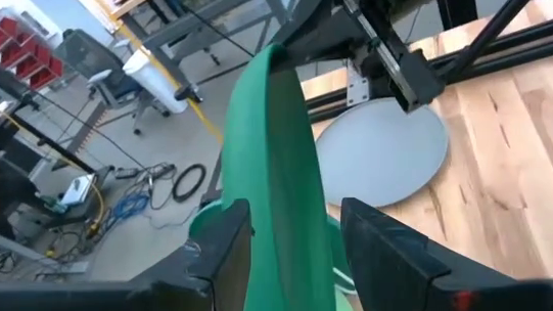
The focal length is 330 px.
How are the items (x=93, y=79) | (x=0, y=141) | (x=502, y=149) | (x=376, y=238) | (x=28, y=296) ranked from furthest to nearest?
(x=93, y=79) → (x=0, y=141) → (x=502, y=149) → (x=376, y=238) → (x=28, y=296)

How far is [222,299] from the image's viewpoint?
6.4 centimetres

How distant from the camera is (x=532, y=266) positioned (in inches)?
16.25

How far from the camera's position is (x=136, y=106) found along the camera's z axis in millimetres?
3340

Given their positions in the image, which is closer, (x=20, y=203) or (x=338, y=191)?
(x=338, y=191)

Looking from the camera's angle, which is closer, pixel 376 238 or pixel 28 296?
pixel 28 296

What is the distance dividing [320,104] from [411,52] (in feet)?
1.968

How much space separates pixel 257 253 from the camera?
130 mm

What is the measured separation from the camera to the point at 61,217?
2.735 m

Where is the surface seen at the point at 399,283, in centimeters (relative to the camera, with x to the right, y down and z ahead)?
(2.6, 2.7, 7.0)

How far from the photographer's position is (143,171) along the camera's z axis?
9.236 ft

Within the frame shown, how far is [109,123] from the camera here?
12.672ft

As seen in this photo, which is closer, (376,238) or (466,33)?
(376,238)

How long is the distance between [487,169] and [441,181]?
6.7 cm

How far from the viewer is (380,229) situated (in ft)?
0.266

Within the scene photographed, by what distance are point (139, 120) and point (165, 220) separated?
5.486 feet

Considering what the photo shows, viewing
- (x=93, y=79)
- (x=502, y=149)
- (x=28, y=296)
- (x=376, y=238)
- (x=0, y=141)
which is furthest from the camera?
(x=93, y=79)

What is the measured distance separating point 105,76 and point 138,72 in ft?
1.417

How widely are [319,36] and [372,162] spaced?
1.436ft

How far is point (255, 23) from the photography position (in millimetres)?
2454

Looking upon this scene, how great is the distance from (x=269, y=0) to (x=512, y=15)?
1.880 meters

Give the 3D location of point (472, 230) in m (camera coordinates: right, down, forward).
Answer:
(0.279, 0.107, 0.473)

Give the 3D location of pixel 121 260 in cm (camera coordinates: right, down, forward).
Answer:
(-105.6, 71.3, 220.6)
